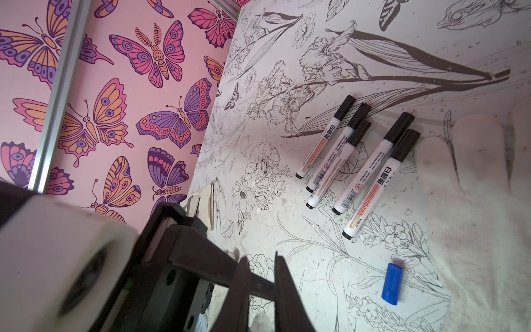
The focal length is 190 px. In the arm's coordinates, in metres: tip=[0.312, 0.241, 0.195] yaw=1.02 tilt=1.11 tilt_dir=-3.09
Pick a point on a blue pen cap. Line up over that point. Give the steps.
Blue pen cap: pixel (393, 275)
Where the gripper would land: (385, 254)
Offset right in the picture ≈ 0.007 m
Offset up in the picture ≈ -0.018 m
Picture right, in the arm's axes = (cos(yaw), sin(yaw)) = (cos(1.02), sin(1.02)) = (0.523, 0.852)
Picture up, in the arm's axes = (-sin(yaw), cos(yaw)) = (-0.852, 0.523)
Move = offset right × picture right + offset up × picture up = 0.007 × (0.523, 0.852) + (-0.018) × (-0.852, 0.523) = (0.019, -0.003) m
Goal = tip + move = (0.312, 0.241) + (0.019, -0.003) = (0.331, 0.238) m
Distance to move = √(0.019² + (-0.003)²) = 0.019 m
Lined up to begin with (within 0.02 m)? 0.019 < 0.02, so yes
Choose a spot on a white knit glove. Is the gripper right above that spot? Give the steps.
White knit glove: pixel (478, 208)
Where the gripper would land: (385, 254)
Offset right in the picture ≈ 0.081 m
Offset up in the picture ≈ 0.039 m
Picture right, in the arm's axes = (cos(yaw), sin(yaw)) = (cos(1.02), sin(1.02)) = (0.523, 0.852)
Picture up, in the arm's axes = (-sin(yaw), cos(yaw)) = (-0.852, 0.523)
Move = offset right × picture right + offset up × picture up = 0.081 × (0.523, 0.852) + 0.039 × (-0.852, 0.523) = (0.009, 0.089) m
Goal = tip + move = (0.312, 0.241) + (0.009, 0.089) = (0.321, 0.330) m
Distance to move = √(0.009² + 0.089²) = 0.089 m
Lined up (within 0.02 m)? 0.089 ≥ 0.02, so no
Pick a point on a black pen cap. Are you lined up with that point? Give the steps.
Black pen cap: pixel (349, 100)
Where the gripper would land: (385, 254)
Offset right in the picture ≈ -0.001 m
Offset up in the picture ≈ 0.186 m
Picture right, in the arm's axes = (cos(yaw), sin(yaw)) = (cos(1.02), sin(1.02)) = (0.523, 0.852)
Picture up, in the arm's axes = (-sin(yaw), cos(yaw)) = (-0.852, 0.523)
Move = offset right × picture right + offset up × picture up = -0.001 × (0.523, 0.852) + 0.186 × (-0.852, 0.523) = (-0.159, 0.096) m
Goal = tip + move = (0.312, 0.241) + (-0.159, 0.096) = (0.153, 0.337) m
Distance to move = √((-0.159)² + 0.096²) = 0.186 m
Lined up (within 0.02 m)? 0.186 ≥ 0.02, so no
